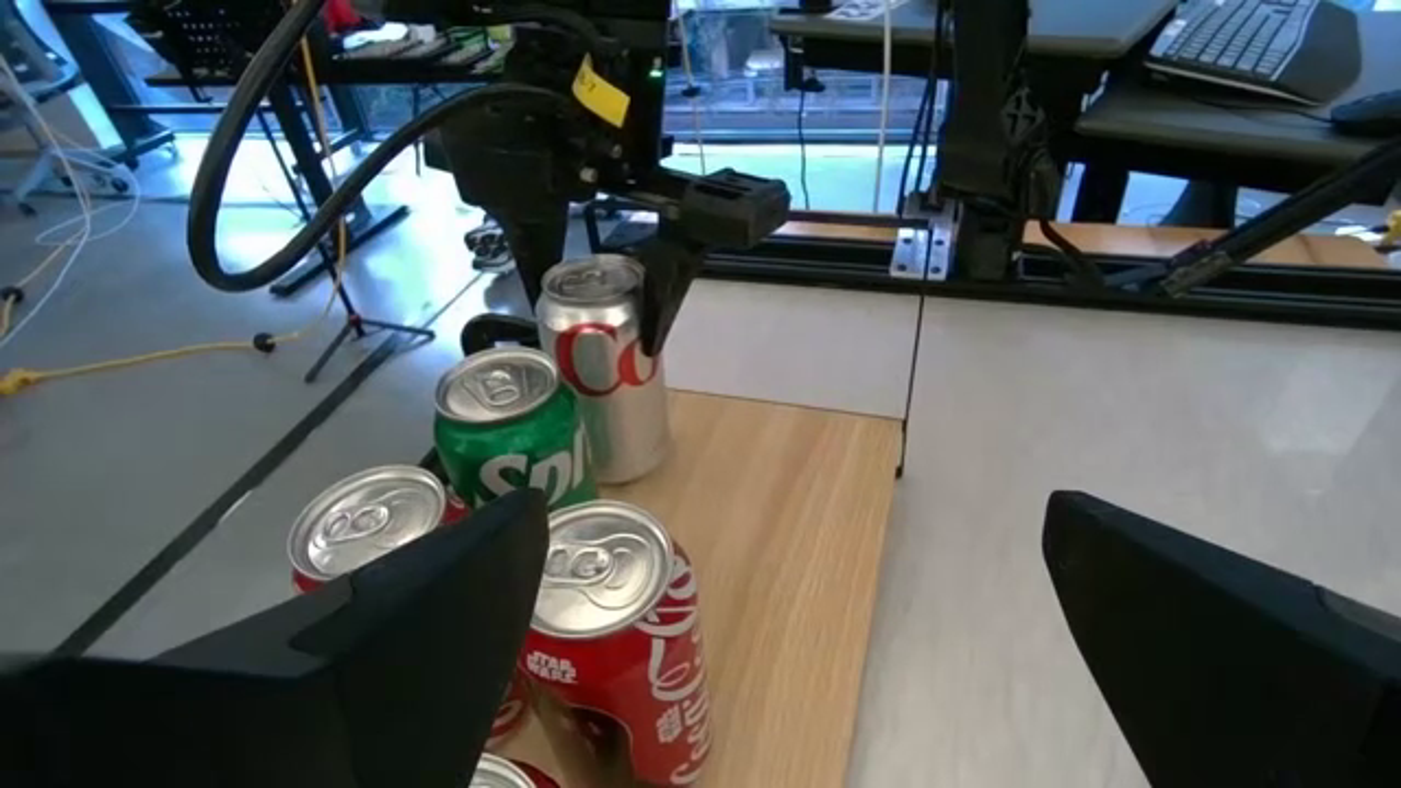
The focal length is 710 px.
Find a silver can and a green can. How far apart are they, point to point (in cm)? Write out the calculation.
Silver can: at (592, 294), depth ≈ 35.7 cm
Green can: at (508, 427), depth ≈ 28.6 cm
Offset in the image plane ≈ 6.8 cm
Depth offset = 35.7 − 28.6 = 7.1 cm
Straight-line distance = √(offset in the image plane² + depth offset²) = √(6.8² + 7.1²) = 9.8 cm
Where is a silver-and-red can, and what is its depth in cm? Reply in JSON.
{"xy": [377, 511], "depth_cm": 24.7}
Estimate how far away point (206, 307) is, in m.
2.479
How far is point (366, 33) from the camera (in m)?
2.150
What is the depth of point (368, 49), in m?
2.007
